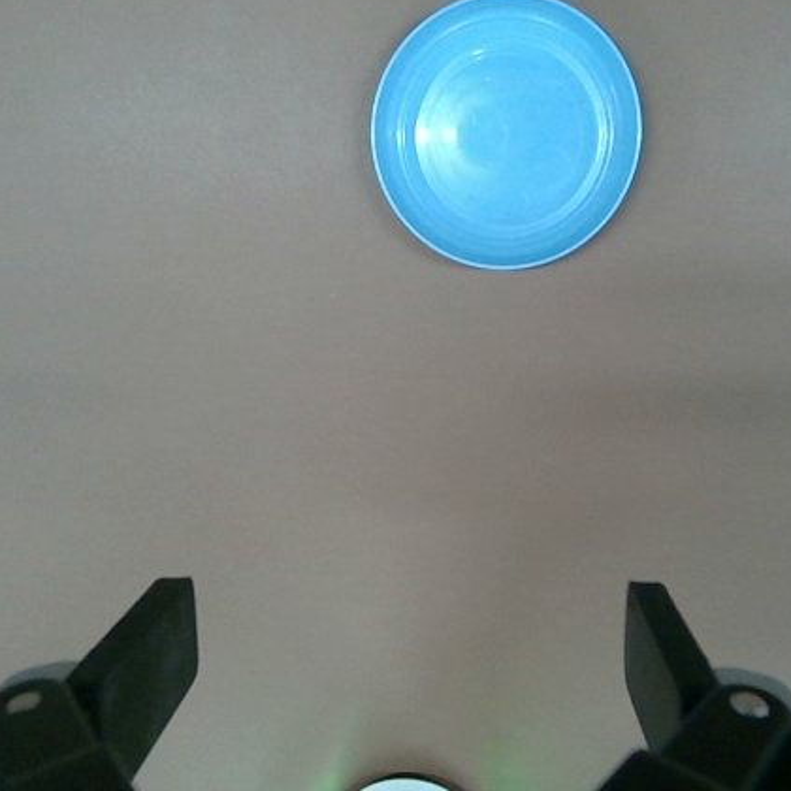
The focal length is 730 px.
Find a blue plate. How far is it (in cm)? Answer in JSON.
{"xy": [507, 130], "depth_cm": 55.6}
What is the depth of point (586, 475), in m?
0.618
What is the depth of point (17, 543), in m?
0.657
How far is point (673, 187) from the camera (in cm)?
56.4
